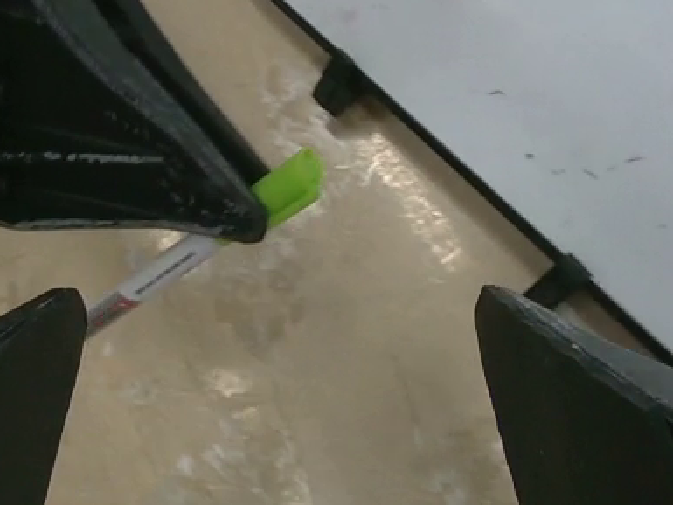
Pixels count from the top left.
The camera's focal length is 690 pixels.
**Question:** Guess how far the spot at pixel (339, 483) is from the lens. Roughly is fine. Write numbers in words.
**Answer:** three hundred ten millimetres

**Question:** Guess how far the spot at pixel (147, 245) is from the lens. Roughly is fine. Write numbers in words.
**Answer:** three hundred seventy-four millimetres

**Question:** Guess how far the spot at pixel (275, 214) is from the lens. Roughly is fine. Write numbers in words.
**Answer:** one hundred ninety-five millimetres

